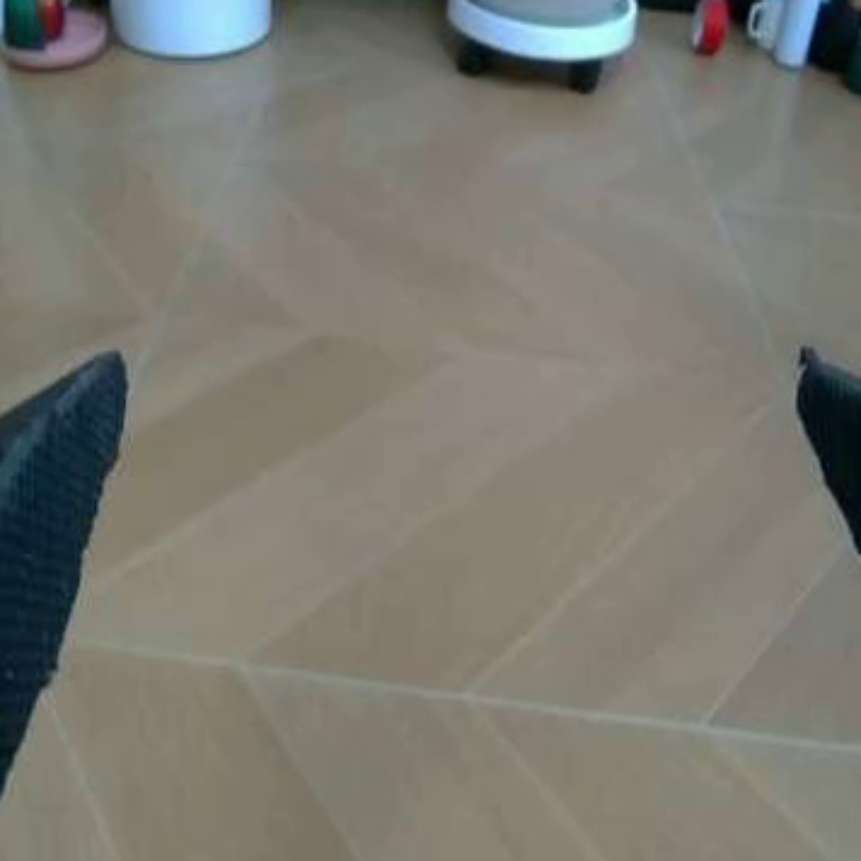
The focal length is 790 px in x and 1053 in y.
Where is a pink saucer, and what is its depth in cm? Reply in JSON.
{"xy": [85, 32], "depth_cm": 167.5}
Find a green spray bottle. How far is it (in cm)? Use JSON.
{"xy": [22, 10], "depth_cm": 156.0}
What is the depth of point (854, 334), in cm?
106.5
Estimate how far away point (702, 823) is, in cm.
62.0
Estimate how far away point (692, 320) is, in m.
1.074
